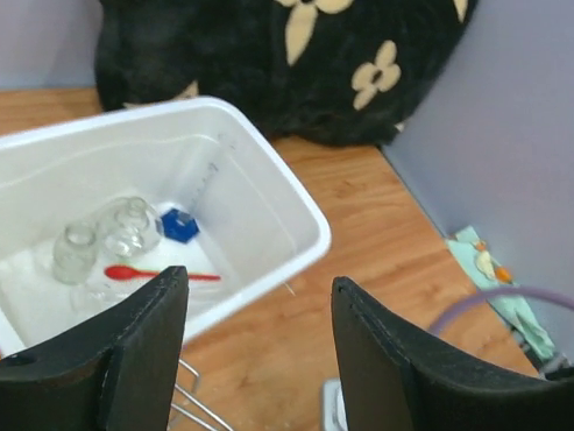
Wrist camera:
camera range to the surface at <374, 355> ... 9.1 cm
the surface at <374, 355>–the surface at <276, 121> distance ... 62.7 cm
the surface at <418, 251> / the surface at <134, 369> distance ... 79.3 cm
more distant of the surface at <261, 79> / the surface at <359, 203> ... the surface at <359, 203>
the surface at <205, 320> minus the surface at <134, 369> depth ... 28.1 cm
